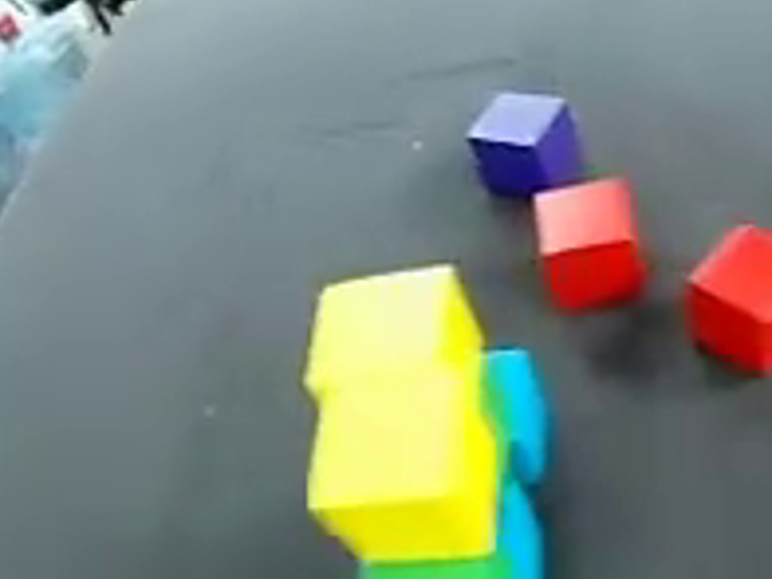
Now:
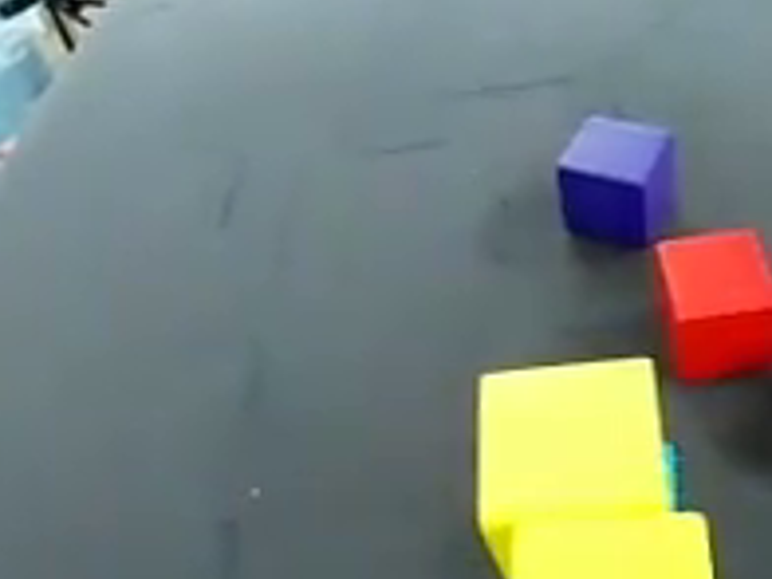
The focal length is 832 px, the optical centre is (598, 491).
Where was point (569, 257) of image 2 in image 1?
[489, 216]
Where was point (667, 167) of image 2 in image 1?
[566, 132]
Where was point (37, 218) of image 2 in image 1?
[59, 200]
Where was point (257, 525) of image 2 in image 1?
[217, 440]
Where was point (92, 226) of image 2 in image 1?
[105, 205]
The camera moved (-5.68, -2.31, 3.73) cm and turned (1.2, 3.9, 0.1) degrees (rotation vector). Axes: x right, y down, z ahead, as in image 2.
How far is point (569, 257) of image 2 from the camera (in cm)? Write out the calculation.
In image 1: (489, 216)
Lens distortion: too large to triangulate
Depth by eye ≈ 27.6 cm
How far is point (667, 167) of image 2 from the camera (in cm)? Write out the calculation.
In image 1: (566, 132)
Lens distortion: too large to triangulate
Depth by eye ≈ 26.4 cm
